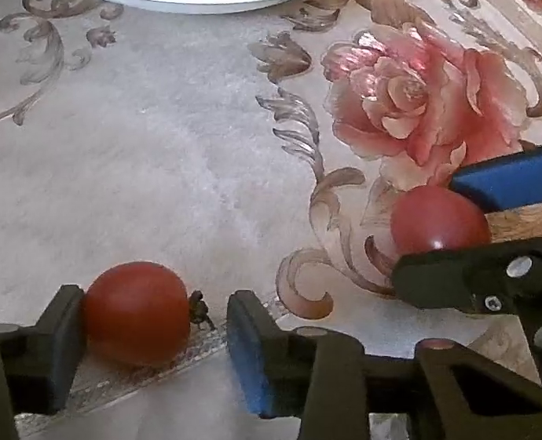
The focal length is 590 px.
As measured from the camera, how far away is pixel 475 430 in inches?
2.78

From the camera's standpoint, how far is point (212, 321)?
0.16 meters

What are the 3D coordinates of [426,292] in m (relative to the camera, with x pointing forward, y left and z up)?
(0.159, -0.044, -0.021)

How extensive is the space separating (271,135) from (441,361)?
0.390ft

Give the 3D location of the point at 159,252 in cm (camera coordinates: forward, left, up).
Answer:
(16.8, 3.2, -1.0)

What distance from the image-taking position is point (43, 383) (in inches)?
3.79

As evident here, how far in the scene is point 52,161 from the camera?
0.18 m

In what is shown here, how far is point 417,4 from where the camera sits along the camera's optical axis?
25.1 centimetres

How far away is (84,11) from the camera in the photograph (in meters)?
0.21

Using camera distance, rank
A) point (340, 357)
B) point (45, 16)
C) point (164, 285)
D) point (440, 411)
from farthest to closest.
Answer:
point (45, 16) → point (164, 285) → point (340, 357) → point (440, 411)

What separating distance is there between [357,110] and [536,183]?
74mm

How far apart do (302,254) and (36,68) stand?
0.382 feet

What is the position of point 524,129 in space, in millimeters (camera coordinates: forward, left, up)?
(221, -105, 34)

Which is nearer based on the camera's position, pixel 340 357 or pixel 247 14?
pixel 340 357

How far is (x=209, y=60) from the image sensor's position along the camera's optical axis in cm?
21.1

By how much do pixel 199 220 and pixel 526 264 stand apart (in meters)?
0.10

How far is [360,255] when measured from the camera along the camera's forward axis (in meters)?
0.18

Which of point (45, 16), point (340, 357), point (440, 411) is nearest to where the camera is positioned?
point (440, 411)

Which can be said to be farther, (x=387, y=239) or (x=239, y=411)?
(x=387, y=239)

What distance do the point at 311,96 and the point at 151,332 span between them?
112mm

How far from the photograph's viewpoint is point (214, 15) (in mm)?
224

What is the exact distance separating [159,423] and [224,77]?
12.4cm

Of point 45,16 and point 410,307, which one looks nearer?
point 410,307
